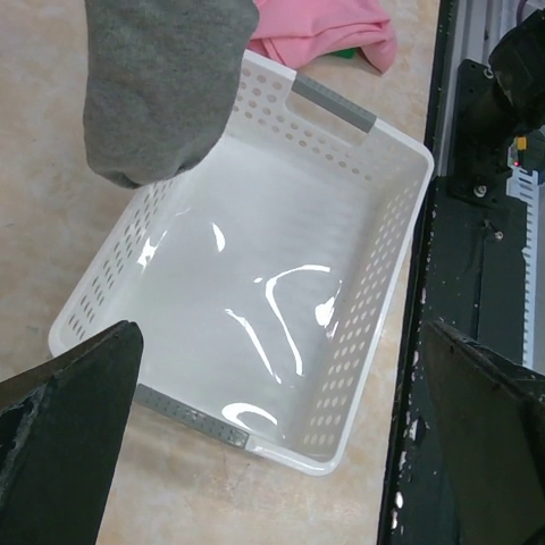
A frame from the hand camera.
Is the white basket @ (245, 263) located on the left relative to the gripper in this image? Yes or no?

yes

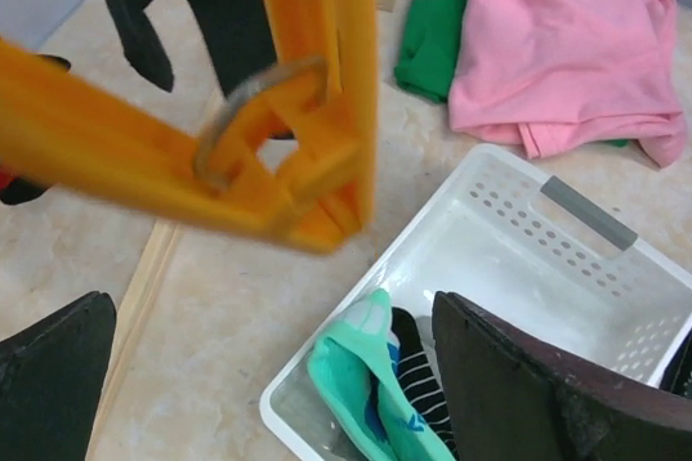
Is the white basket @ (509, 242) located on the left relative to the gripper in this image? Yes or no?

no

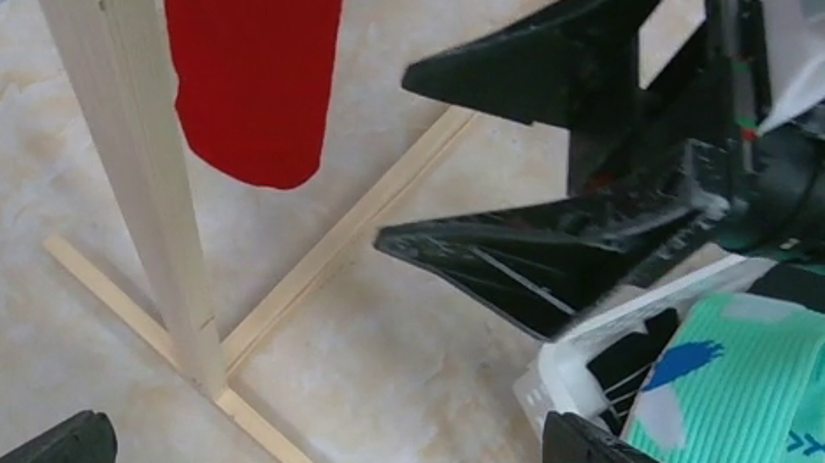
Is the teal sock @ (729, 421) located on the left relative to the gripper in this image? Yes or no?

no

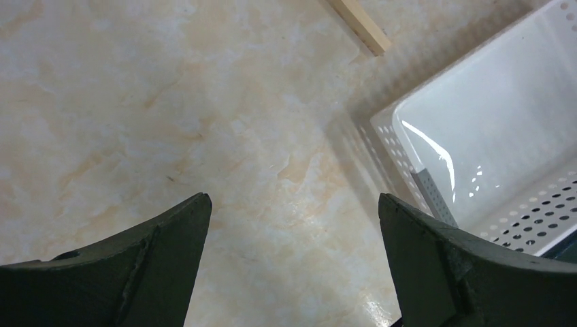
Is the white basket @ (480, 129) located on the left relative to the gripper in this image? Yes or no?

no

